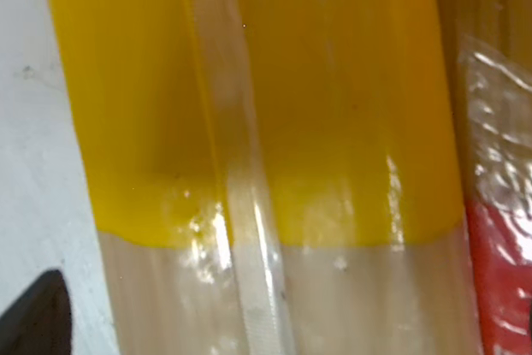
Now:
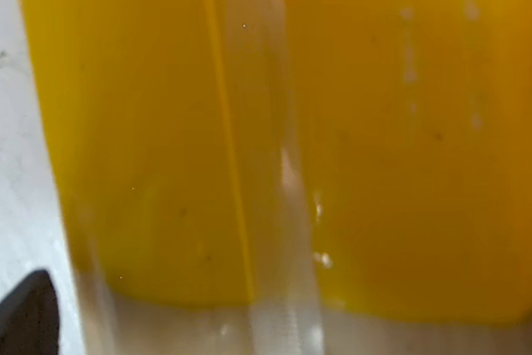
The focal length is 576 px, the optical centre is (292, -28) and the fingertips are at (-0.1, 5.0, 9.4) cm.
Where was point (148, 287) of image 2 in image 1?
[153, 236]
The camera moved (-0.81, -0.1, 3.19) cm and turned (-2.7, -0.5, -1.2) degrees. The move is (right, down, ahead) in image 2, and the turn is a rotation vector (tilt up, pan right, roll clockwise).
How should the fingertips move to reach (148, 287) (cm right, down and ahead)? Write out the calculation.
In image 1: (153, 236)
Lens distortion: small
Corrected for the turn = (153, 236) rotated by (2.7, 0.5, 1.2) degrees = (156, 200)
Disparity in y = 200 - 287 = -87 px
Pixels from centre = 200 - (-28) = 228 px
Depth = (focal length * move down - pixels from centre * move ahead) / disparity = (576 * (-0.1) - 228 * 3.19) / (-87) = (-57.6 - 727.32) / (-87) = -784.92 / (-87) = 9.0 cm
Right of the camera ≈ -2.2 cm
Down from the camera ≈ 4.6 cm
From the fingertips = (right, down, depth) - fingertips = (-2.2, 4.6, 9.0) - (-0.1, 5.0, 9.4) = (-2.1, -0.4, -0.4) cm
Between the fingers? maybe
